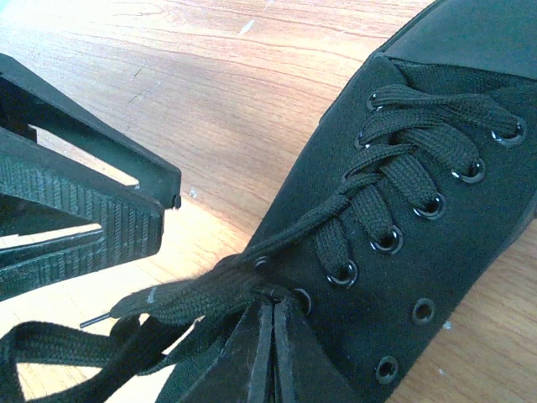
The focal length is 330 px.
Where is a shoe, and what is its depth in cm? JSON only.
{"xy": [409, 189], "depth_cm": 9.8}
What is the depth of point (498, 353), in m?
0.117
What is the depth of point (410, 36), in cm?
13.0
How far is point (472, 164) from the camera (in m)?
0.097
